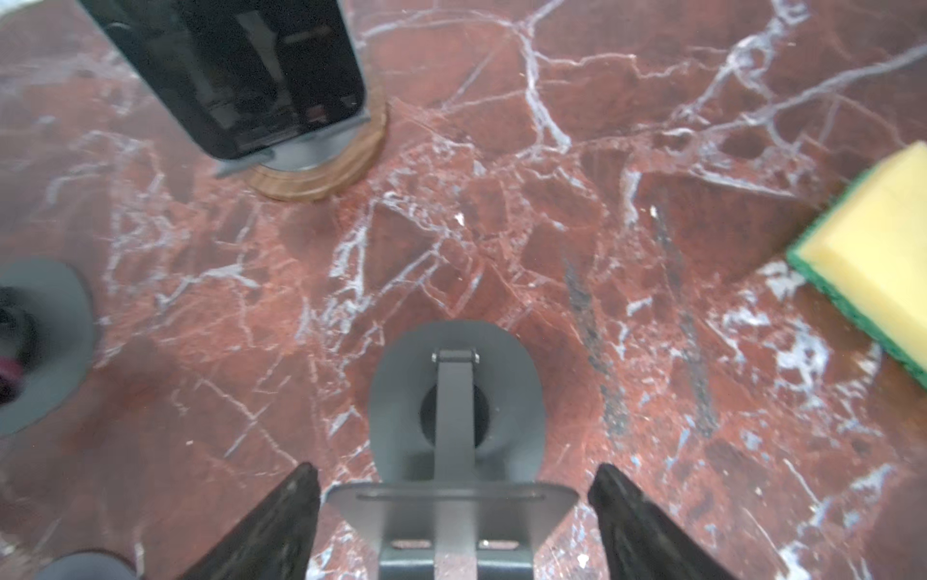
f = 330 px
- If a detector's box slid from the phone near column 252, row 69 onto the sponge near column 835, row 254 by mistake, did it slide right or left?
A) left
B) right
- B
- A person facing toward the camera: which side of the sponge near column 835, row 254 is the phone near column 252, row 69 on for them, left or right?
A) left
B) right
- B
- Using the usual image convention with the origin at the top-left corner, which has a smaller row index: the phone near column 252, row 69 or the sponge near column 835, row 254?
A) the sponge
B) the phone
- B
